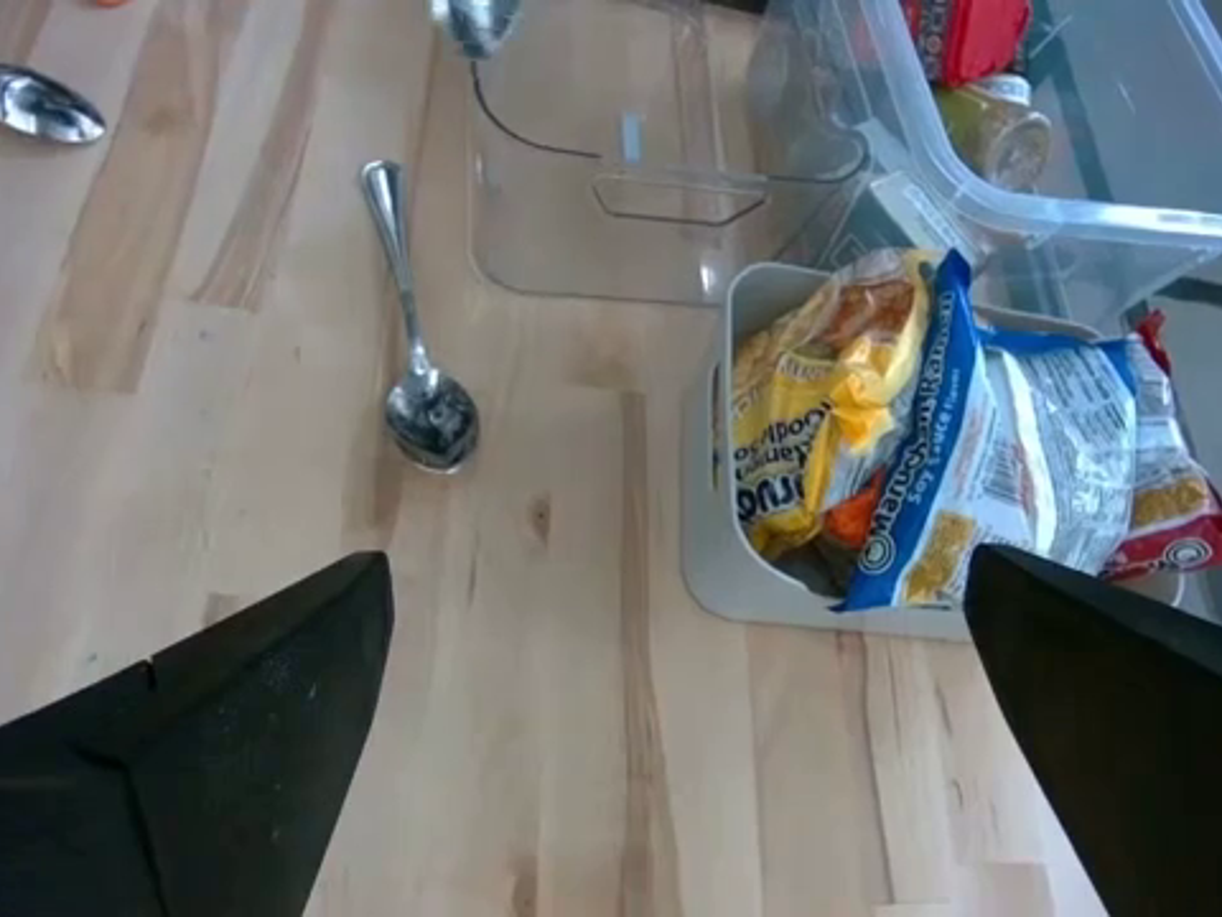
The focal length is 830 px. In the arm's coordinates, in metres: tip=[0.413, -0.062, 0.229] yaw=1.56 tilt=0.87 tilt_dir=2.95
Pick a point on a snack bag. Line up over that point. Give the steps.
Snack bag: pixel (821, 368)
Where the gripper would land: (519, 789)
Offset right in the image ≈ 0.094 m
Offset up in the image ≈ 0.140 m
Image right, in the arm's axes = (cos(yaw), sin(yaw)) = (cos(1.56), sin(1.56)) = (0.011, 1.000)
Image up, in the arm's axes = (-sin(yaw), cos(yaw)) = (-1.000, 0.011)
Move = offset right × image right + offset up × image up = 0.094 × (0.011, 1.000) + 0.140 × (-1.000, 0.011) = (-0.139, 0.096) m
Goal = tip + move = (0.413, -0.062) + (-0.139, 0.096) = (0.274, 0.034) m
Length of the move = √((-0.139)² + 0.096²) = 0.169 m
Lined up to begin with (within 0.02 m)? 0.169 ≥ 0.02, so no
